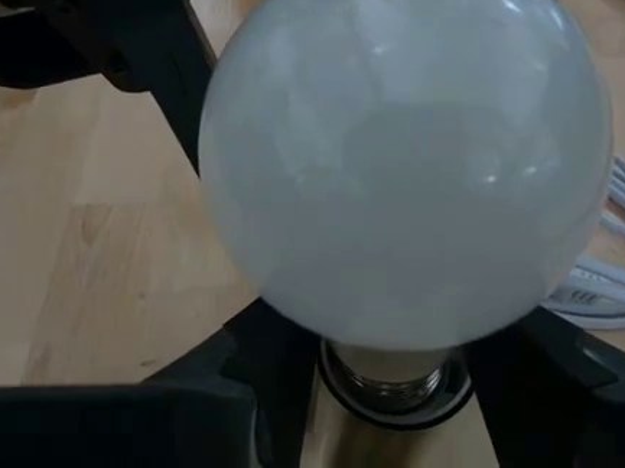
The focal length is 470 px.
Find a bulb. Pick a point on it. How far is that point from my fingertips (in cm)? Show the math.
Where the fingertips would meet: pixel (390, 290), depth ≈ 10.9 cm
Bulb: pixel (406, 126), depth ≈ 5.6 cm
Forward = object depth − fingertip depth = 5.6 − 10.9 = -5.3 cm
Right of the fingertips ≈ -0.3 cm
Down from the fingertips ≈ -2.8 cm
Distance = √(forward² + right² + down²) = √((-5.3)² + (-0.3)² + (-2.8)²) = 6.0 cm
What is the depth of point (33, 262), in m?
0.215
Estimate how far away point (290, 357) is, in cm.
7.7
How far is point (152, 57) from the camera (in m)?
0.102
